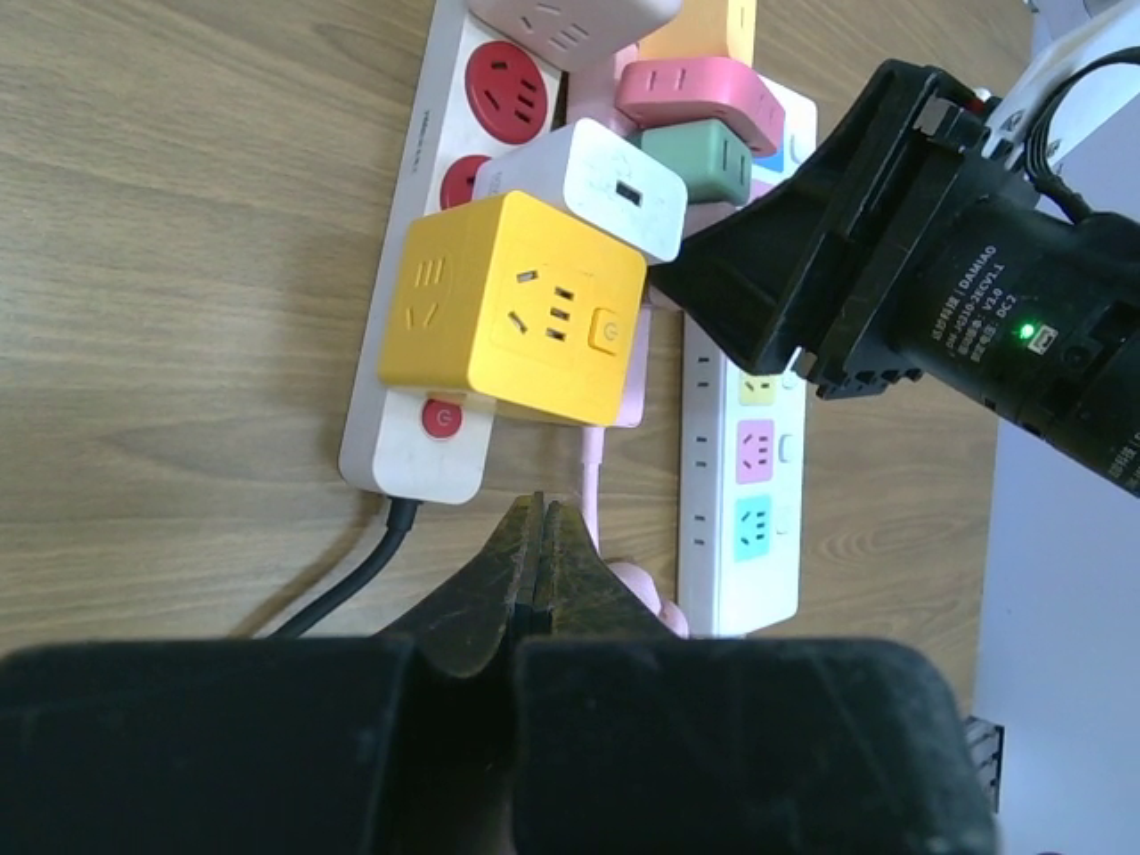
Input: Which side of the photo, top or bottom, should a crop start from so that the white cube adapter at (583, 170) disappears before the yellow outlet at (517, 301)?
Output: Top.
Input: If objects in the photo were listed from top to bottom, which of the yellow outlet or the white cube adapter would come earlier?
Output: The white cube adapter.
